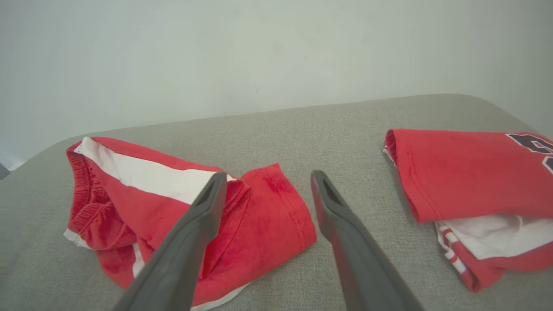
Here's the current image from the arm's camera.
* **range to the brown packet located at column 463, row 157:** no brown packet in view
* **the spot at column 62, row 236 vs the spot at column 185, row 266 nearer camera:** the spot at column 185, row 266
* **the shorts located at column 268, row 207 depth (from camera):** 208mm
